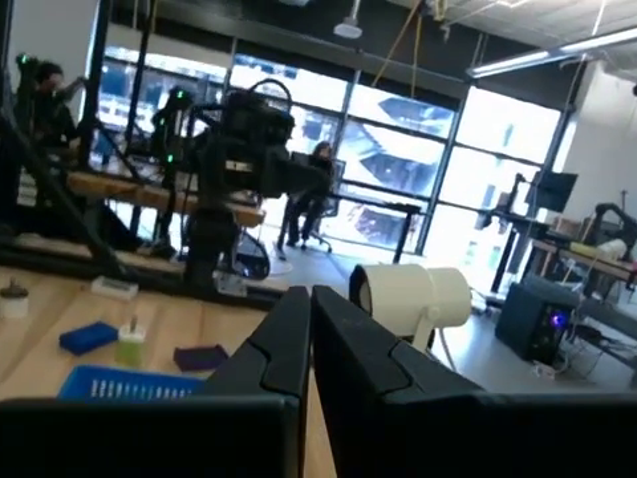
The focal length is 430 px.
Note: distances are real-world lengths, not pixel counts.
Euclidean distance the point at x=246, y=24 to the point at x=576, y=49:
2.79 m
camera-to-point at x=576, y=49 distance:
3.63 m
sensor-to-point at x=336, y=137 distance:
4.29 m
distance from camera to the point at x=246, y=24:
3.92 m
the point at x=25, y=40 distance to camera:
2.86 m
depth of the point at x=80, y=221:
0.67 m
